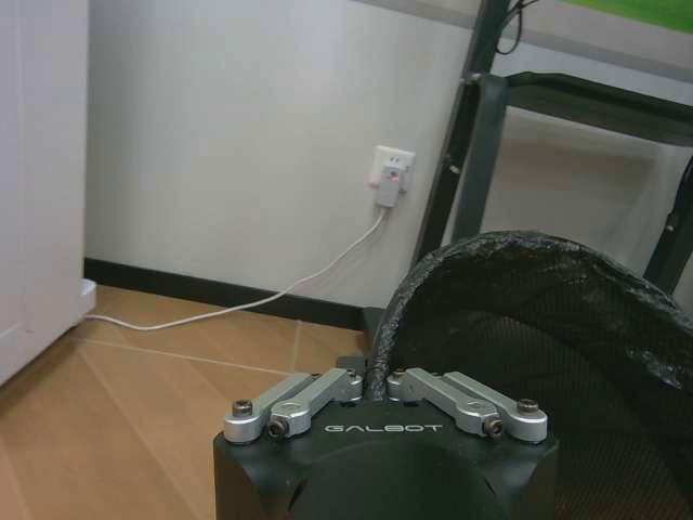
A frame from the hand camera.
- the spot at pixel <217, 68> distance to camera: 84.6 cm.
- the spot at pixel <158, 92> distance from viewpoint: 85.8 cm.
- range to the spot at pixel <114, 106>: 86.4 cm.
- depth at the spot at pixel <595, 169>: 92.8 cm.
- the spot at pixel <248, 163> distance from lens: 90.8 cm.
- shallower of the spot at pixel <624, 186> and the spot at pixel <671, 336>: The spot at pixel <671, 336>.
- distance from the spot at pixel <217, 68> to the spot at pixel <248, 163>: 19.1 cm.
